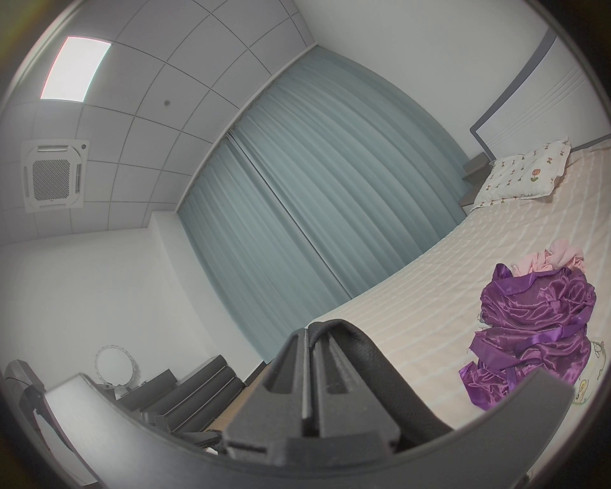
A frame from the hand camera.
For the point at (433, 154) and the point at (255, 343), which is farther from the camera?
the point at (255, 343)

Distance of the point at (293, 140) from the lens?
5.1 ft

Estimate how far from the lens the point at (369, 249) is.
4.7 ft

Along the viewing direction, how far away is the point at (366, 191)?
4.5 ft

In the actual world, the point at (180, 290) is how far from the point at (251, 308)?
3.3 ft

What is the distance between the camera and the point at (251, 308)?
6.6 ft

